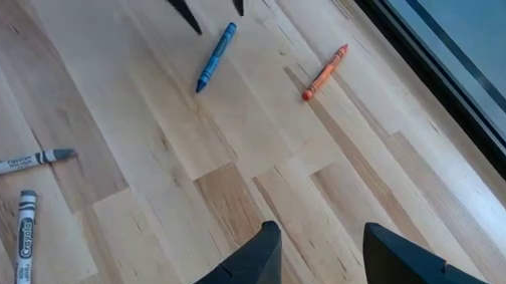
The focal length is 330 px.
Tell me how to nudge the arm so it's aiming right at the blue crayon @ (213, 63).
A: left: 9 centimeters and up: 5 centimeters
B: left: 9 centimeters and down: 5 centimeters
C: right: 9 centimeters and up: 5 centimeters
D: right: 9 centimeters and down: 5 centimeters
A
how far till the fingertips are even with the reddish-orange crayon @ (308, 93)
A: 16 centimeters
B: 23 centimeters
C: 34 centimeters
B
What's the remaining forward stroke to the blue crayon @ (213, 63)?
A: 15 centimeters
B: 24 centimeters
B
How far should the fingers shift up or down, in the wrist frame, to be in line with the reddish-orange crayon @ (308, 93)?
A: up: 2 centimeters
B: down: 2 centimeters
A
